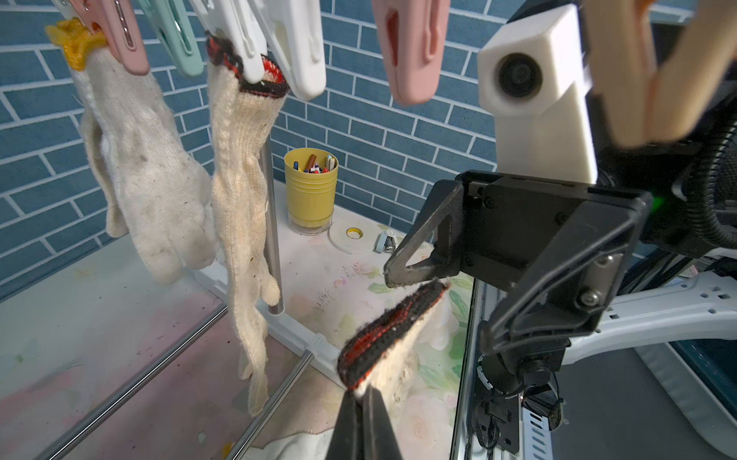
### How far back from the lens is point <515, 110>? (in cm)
11.6

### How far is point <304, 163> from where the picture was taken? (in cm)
60.2

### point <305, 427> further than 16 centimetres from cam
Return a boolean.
true

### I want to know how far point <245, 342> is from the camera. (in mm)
188

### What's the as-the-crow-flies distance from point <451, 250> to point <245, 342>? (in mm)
158

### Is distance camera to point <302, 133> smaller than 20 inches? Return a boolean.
false

